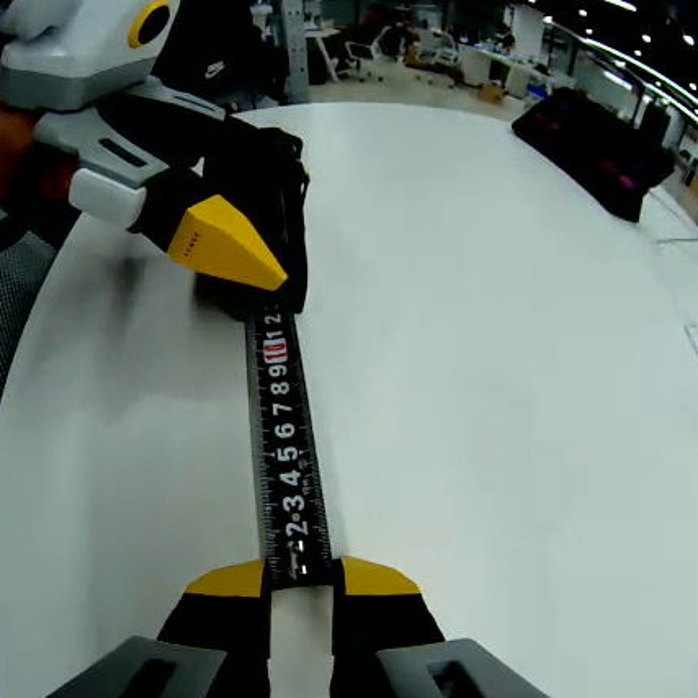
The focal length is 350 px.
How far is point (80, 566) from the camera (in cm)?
12.6
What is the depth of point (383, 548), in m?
0.124
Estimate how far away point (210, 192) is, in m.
0.134
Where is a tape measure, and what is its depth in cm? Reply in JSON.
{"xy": [296, 548], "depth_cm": 10.8}
